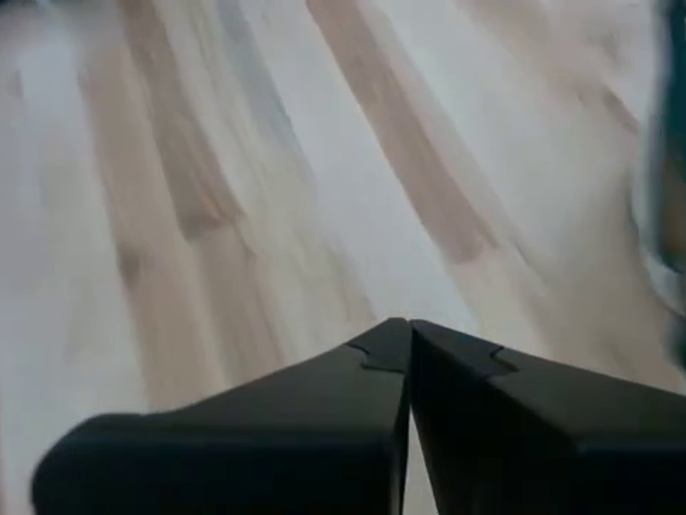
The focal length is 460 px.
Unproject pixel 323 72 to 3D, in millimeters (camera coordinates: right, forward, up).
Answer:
(-12, 305, 121)

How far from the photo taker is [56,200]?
317mm

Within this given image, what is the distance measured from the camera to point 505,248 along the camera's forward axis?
0.785ft

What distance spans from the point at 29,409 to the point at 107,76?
233 mm

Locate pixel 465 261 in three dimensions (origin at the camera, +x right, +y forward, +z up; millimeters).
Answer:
(64, 242, -2)

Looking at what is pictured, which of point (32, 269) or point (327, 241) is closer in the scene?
point (327, 241)

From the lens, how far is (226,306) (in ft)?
0.864

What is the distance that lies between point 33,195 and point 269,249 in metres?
0.181

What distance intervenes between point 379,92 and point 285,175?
7.9cm

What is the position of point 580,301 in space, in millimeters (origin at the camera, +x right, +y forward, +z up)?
(117, 222, -21)

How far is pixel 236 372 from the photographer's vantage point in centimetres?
24.9

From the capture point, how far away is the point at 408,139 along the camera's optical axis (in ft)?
0.898

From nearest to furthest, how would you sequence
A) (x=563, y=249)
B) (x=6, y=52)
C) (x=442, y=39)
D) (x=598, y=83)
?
(x=563, y=249) → (x=598, y=83) → (x=442, y=39) → (x=6, y=52)

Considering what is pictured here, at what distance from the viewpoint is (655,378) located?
20.4 cm

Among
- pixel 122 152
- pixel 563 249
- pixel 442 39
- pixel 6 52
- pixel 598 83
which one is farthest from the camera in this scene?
pixel 6 52

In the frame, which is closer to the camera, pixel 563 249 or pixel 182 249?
pixel 563 249

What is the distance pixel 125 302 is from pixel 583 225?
0.855ft

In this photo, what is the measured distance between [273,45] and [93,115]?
138mm

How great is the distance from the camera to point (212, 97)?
1.045 feet

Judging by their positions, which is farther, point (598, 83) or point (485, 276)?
point (598, 83)

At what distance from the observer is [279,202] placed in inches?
10.97

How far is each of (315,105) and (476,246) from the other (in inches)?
5.45

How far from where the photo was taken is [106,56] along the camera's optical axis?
355 millimetres
